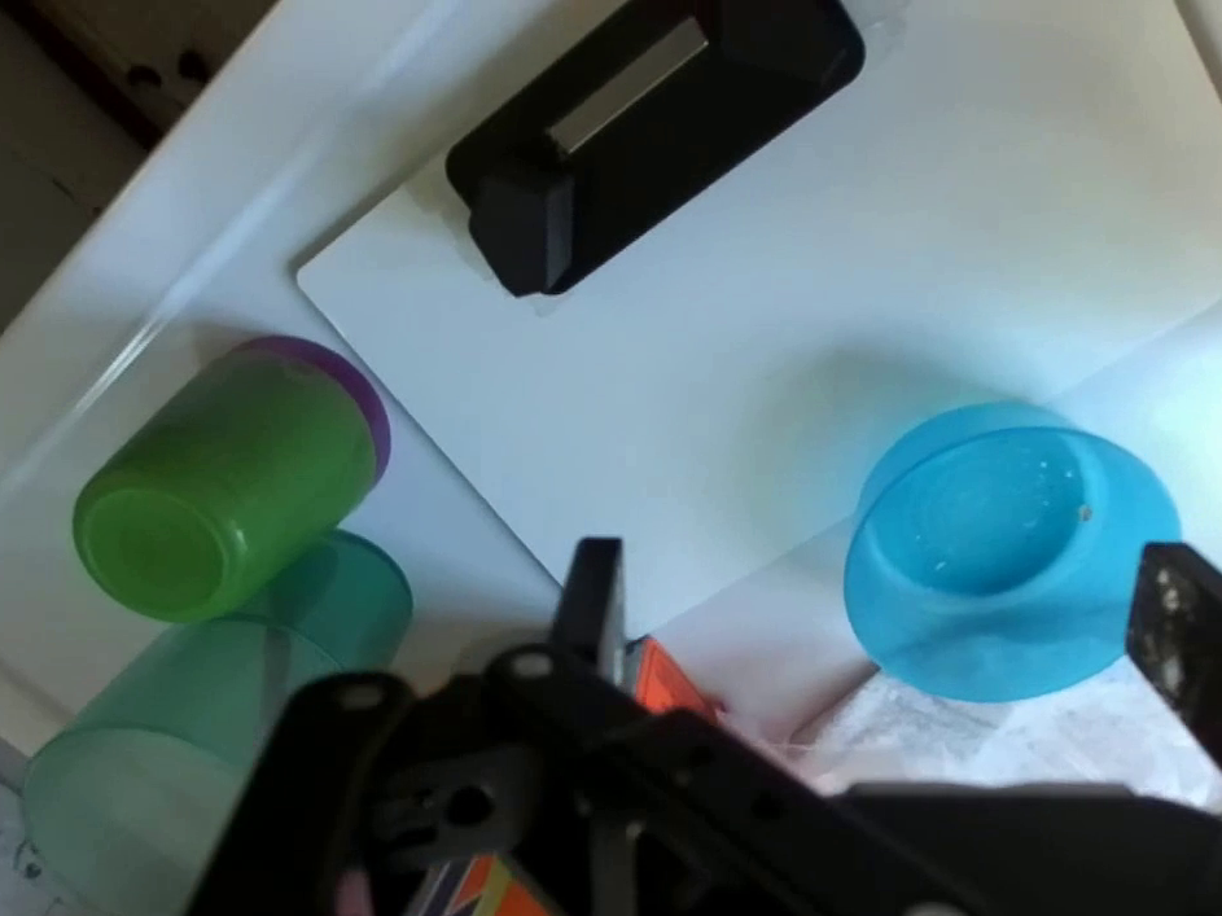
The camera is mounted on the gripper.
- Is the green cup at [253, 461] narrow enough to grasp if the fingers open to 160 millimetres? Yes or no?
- Yes.
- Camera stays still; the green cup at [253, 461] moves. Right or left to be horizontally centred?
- Right.
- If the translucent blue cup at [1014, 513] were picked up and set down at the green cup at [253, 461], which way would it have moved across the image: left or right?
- Left.
